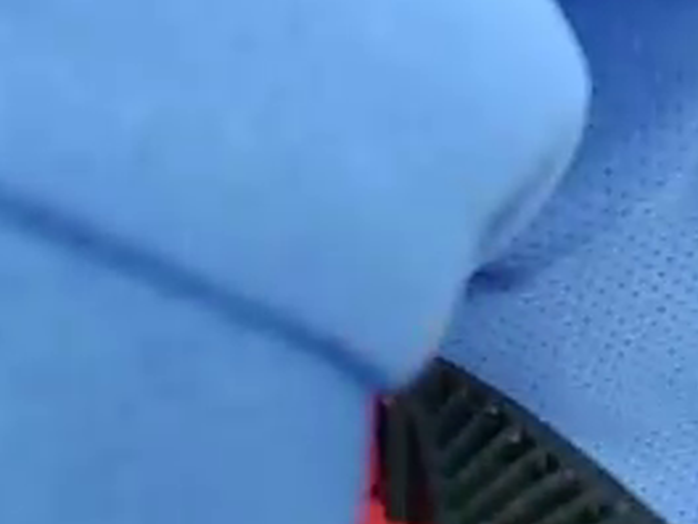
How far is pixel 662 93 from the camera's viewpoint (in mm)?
106

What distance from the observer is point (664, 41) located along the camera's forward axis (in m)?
0.102

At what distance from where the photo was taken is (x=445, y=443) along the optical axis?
0.350 ft

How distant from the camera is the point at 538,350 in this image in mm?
126

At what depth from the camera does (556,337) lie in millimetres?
126

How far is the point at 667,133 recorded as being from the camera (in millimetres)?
109

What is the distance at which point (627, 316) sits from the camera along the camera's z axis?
125 mm

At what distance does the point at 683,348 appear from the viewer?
12.7cm

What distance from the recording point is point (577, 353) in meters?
0.126
